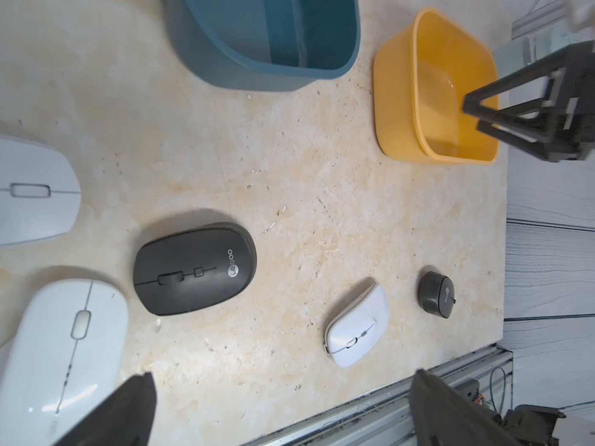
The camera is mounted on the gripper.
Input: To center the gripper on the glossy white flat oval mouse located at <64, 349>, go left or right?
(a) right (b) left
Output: (b)
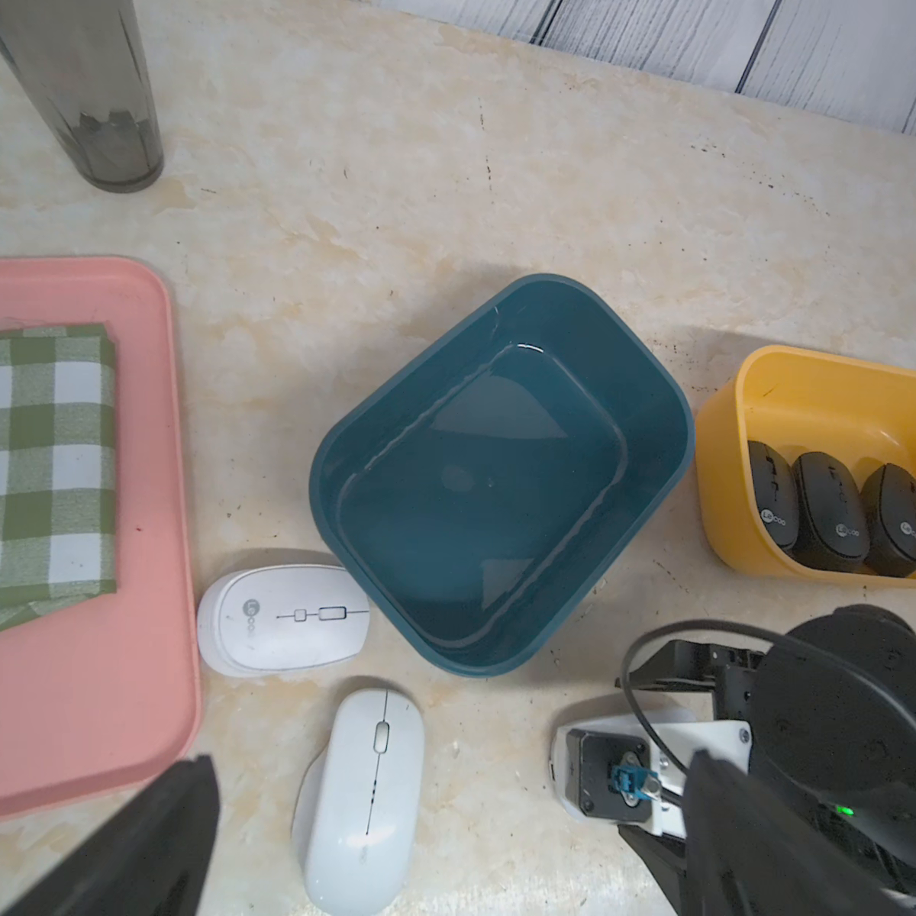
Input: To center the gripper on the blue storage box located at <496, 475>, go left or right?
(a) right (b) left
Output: (a)
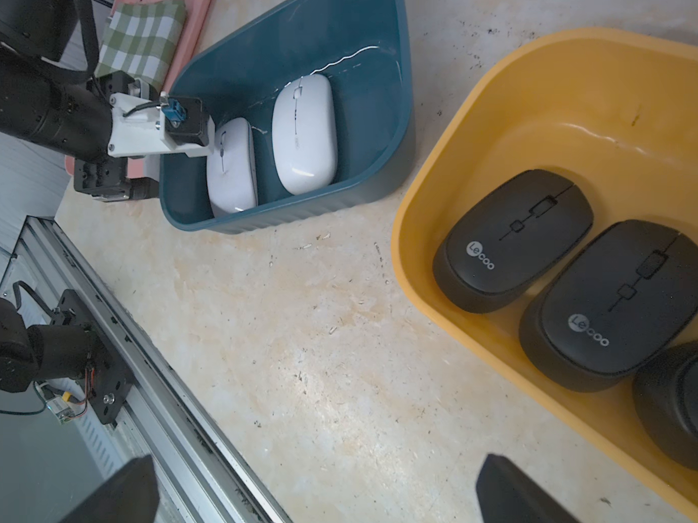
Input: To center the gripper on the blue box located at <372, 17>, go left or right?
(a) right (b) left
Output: (a)
